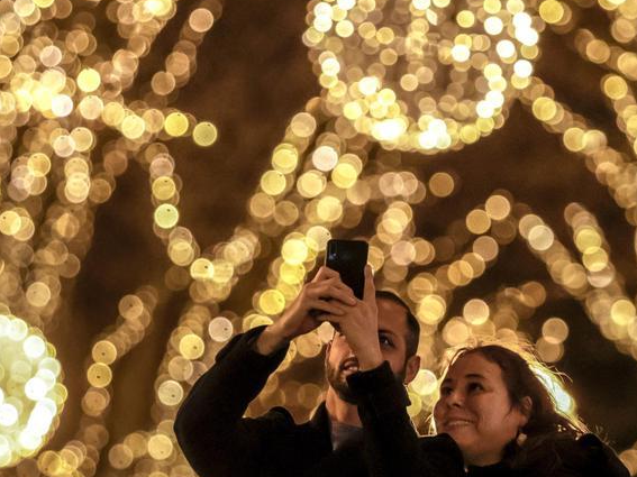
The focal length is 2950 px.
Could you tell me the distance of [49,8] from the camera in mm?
12852

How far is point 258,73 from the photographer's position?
590 inches

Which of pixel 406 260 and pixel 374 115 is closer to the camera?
pixel 374 115

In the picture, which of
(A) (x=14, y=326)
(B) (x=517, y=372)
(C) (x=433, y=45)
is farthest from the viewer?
(A) (x=14, y=326)

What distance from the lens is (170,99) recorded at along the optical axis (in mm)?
14440

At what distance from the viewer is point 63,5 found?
12.9 meters

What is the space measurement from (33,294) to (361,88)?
4.44 metres

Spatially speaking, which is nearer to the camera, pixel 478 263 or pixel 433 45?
pixel 433 45

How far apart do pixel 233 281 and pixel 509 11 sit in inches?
203

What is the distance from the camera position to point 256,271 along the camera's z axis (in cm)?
1405

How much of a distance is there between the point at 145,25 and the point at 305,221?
3.82ft

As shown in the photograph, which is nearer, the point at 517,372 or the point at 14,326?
the point at 517,372

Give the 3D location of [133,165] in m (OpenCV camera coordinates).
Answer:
(-0.97, -0.38, 15.48)

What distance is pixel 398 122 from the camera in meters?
9.47

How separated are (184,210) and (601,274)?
222cm

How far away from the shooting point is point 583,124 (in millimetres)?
14315

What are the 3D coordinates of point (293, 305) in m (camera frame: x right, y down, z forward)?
(-0.04, 0.10, 4.49)

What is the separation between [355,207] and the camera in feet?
46.6

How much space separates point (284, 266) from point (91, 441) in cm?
147

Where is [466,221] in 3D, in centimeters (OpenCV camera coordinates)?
(76, -9, 1514)

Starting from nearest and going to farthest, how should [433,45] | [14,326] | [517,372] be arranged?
[517,372] < [433,45] < [14,326]

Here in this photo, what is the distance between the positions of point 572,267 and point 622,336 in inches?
19.7

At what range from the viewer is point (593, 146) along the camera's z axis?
14.3 m
